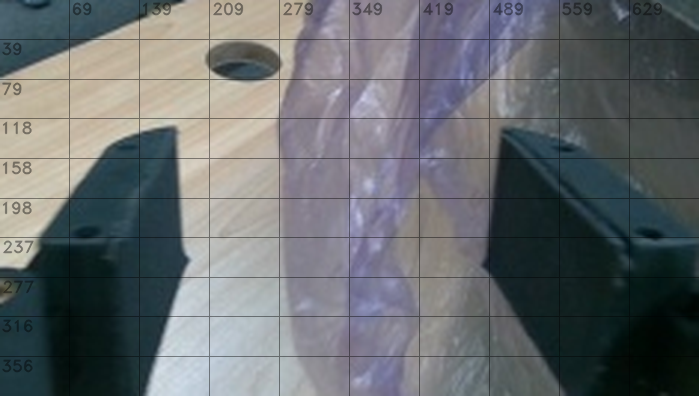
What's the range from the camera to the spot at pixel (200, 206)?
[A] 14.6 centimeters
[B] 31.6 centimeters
B
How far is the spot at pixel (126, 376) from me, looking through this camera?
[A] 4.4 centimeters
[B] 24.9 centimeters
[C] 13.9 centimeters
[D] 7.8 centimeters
D
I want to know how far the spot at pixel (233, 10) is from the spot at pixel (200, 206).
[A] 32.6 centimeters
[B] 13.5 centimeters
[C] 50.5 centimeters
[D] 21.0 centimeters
D
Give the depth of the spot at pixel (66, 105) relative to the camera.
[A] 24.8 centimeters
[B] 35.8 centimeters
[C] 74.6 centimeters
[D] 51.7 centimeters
B
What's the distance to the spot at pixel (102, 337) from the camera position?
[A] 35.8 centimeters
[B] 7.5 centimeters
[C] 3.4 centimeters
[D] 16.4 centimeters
B
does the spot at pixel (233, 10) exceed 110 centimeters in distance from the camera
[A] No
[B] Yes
A
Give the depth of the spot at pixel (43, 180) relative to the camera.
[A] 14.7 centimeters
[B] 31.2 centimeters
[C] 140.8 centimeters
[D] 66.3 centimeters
B
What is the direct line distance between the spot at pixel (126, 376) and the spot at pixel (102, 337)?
0.6 centimeters.
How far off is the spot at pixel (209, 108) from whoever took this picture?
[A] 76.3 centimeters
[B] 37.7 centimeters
B
